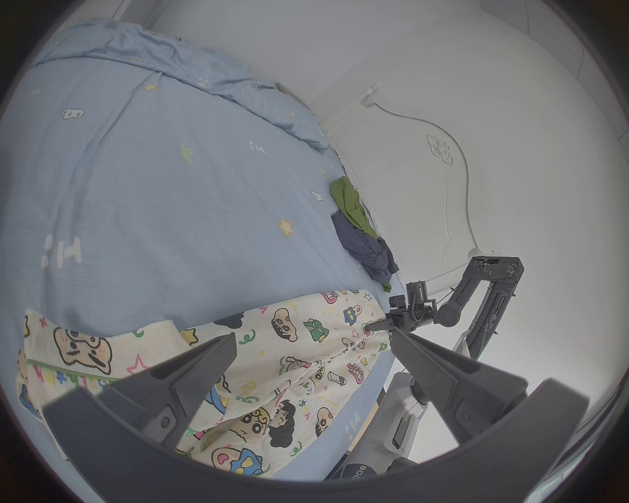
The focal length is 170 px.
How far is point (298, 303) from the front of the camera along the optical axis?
258 millimetres

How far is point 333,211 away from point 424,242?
1.884ft

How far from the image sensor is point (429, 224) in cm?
78.6

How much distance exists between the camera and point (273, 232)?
0.303 m

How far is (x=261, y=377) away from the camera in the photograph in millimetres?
148

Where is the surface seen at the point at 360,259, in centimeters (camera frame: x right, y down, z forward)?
(14.5, 2.4, 51.8)

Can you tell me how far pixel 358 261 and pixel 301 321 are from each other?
0.343 m

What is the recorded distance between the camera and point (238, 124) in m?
0.366

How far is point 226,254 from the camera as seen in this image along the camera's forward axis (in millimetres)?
212

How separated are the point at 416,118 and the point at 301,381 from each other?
1.296 meters

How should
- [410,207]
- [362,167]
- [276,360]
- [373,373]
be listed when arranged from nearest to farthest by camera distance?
[276,360] → [373,373] → [410,207] → [362,167]

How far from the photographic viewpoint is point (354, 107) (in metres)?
1.007

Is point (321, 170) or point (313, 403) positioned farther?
point (321, 170)

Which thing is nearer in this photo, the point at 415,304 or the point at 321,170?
the point at 415,304

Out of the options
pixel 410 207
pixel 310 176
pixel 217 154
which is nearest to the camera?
pixel 217 154

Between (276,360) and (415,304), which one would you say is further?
(415,304)

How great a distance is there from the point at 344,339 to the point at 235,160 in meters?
0.408

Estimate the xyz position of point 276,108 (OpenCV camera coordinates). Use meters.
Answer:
(-0.144, -0.539, 0.515)

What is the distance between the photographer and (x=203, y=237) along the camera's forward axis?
19.6 cm

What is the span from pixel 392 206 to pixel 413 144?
0.398m

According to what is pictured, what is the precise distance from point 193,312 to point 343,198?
1.911 feet

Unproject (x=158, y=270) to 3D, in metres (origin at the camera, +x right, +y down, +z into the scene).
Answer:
(-0.163, 0.019, 0.139)

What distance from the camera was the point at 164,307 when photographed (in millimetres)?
130
